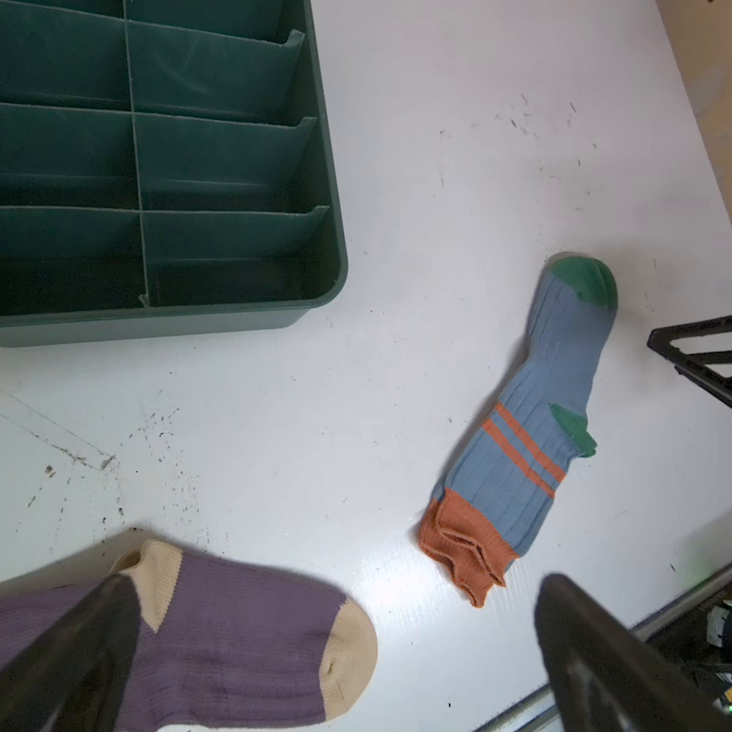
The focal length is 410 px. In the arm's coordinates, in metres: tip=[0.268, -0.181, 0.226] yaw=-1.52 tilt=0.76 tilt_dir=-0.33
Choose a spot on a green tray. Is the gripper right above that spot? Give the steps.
Green tray: at (96, 321)
Spot straight below the gripper: (235, 513)
Offset right in the picture ≈ -0.085 m
Offset up in the picture ≈ 0.100 m
Picture right, in the arm's axes = (cos(yaw), sin(yaw)) = (cos(-1.52), sin(-1.52)) = (0.051, -0.999)
Picture up, in the arm's axes = (-sin(yaw), cos(yaw)) = (0.999, 0.051)
Move = offset right × picture right + offset up × picture up = -0.085 × (0.051, -0.999) + 0.100 × (0.999, 0.051) = (0.096, 0.090) m
Goal = tip + move = (0.268, -0.181) + (0.096, 0.090) = (0.364, -0.091) m
Distance to move = √(0.096² + 0.090²) = 0.132 m
Lined up (within 0.02 m)? 0.132 ≥ 0.02, so no
